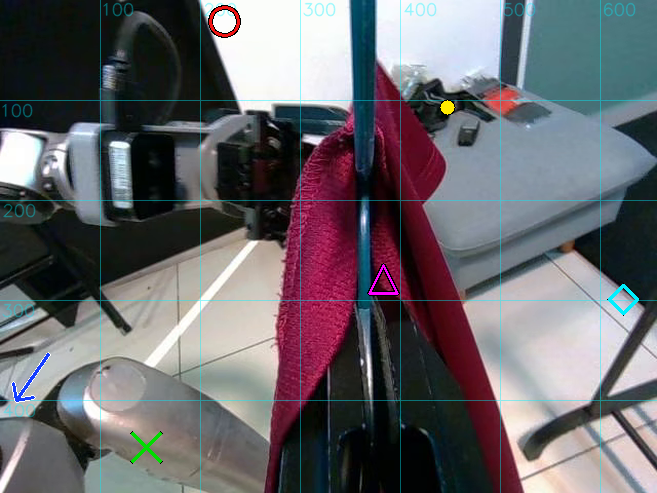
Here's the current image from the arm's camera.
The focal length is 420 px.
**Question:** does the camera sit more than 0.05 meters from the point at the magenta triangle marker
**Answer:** Yes.

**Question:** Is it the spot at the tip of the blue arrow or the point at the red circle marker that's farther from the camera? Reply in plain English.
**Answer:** Given the spot at the tip of the blue arrow and the point at the red circle marker, the farther one from the lens is the spot at the tip of the blue arrow.

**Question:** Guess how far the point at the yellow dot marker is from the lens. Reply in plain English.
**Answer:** The range from the camera to the point at the yellow dot marker is 1.080 meters.

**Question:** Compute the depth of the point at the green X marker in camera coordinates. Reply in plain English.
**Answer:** From where the picture was taken, the point at the green X marker is about 0.398 meters away.

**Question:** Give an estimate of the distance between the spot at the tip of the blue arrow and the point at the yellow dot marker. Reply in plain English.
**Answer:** From the spot at the tip of the blue arrow to the point at the yellow dot marker it is 1.494 meters.

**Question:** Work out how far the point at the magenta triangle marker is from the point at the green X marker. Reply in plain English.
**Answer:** The Euclidean distance from the point at the magenta triangle marker to the point at the green X marker measures 0.403 meters.

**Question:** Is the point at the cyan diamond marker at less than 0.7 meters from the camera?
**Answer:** No.

